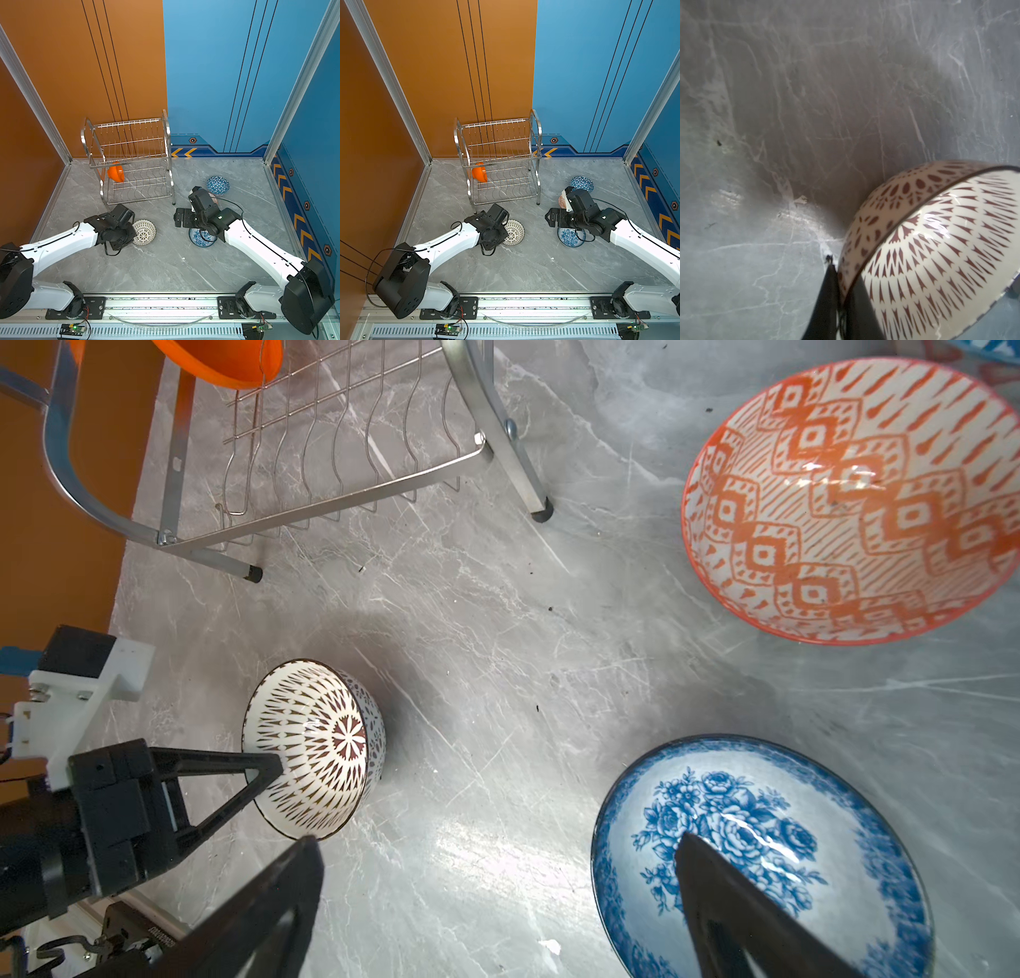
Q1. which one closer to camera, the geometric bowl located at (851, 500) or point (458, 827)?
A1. geometric bowl located at (851, 500)

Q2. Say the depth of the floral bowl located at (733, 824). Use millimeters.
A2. 187

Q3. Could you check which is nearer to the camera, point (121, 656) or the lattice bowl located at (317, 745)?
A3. point (121, 656)

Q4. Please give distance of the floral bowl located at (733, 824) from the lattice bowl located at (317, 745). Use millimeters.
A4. 286

